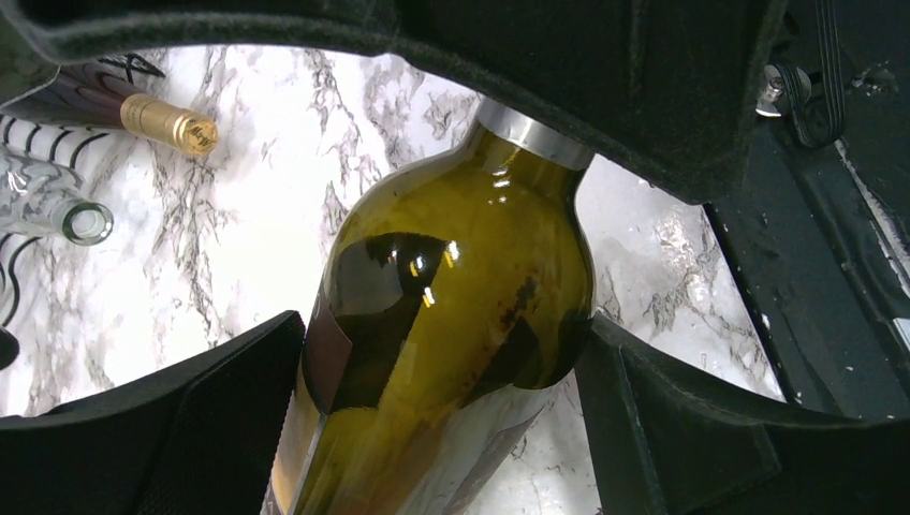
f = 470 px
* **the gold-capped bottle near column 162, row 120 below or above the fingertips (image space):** above
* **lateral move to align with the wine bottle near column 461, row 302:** right 8 mm
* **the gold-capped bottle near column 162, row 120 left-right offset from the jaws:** left 185 mm
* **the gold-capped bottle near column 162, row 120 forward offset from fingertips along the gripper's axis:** 184 mm
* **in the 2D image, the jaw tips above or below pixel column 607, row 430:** above
